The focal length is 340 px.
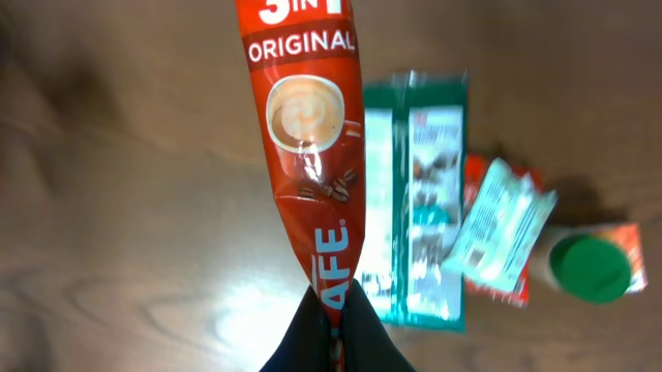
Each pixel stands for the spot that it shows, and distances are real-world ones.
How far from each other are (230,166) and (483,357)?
407 millimetres

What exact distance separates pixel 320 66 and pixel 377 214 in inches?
14.15

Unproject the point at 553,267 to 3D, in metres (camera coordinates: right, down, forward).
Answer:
(0.235, 0.086, 0.346)

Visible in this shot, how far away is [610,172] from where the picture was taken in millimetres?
407

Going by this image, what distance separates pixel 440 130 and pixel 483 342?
0.27 m

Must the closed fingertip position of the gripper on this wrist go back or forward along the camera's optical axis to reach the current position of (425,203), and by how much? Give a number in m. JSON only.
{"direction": "forward", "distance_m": 0.300}

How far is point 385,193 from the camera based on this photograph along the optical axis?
411 millimetres

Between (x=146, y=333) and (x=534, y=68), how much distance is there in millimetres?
619

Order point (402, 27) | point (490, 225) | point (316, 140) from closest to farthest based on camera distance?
point (316, 140), point (490, 225), point (402, 27)

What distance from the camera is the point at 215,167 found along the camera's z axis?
452 millimetres

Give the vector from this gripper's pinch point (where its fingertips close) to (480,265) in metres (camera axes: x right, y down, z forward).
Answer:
(0.166, 0.053, 0.269)

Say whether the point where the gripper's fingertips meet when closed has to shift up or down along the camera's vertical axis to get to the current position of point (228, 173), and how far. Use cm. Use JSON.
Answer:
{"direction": "up", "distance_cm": 5.0}

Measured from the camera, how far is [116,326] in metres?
0.46

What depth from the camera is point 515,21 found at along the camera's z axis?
417mm

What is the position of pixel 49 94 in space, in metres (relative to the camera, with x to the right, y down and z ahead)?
(-0.399, -0.129, 0.475)

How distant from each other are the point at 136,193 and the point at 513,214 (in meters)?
0.48

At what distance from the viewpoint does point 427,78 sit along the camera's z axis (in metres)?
0.43

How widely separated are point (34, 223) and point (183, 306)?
0.25m

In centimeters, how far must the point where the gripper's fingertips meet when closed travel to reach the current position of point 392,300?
34.2

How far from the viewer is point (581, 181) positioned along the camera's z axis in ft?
1.34

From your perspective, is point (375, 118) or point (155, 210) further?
point (155, 210)

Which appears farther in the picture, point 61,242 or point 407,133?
point 61,242

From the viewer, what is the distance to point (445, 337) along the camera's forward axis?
16.65 inches

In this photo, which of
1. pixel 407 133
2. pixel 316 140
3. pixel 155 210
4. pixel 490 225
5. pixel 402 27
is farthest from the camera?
pixel 155 210

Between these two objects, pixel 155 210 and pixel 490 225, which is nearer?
pixel 490 225

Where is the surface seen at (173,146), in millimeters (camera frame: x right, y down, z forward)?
(-212, -53, 458)

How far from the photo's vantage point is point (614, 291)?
329 millimetres
